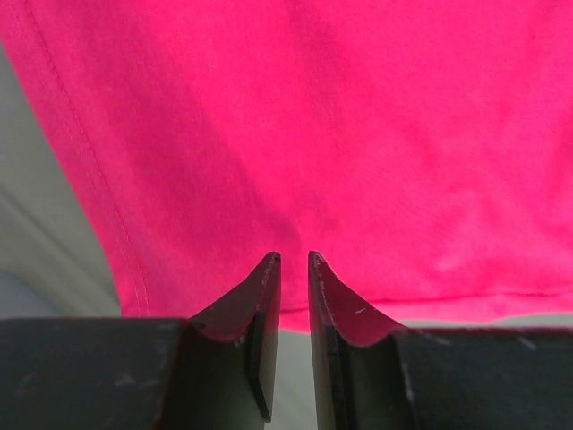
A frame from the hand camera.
depth of point (303,102) (centimeters): 14
point (67,233) depth (centimeters): 17
range to point (206,159) (centimeters): 15
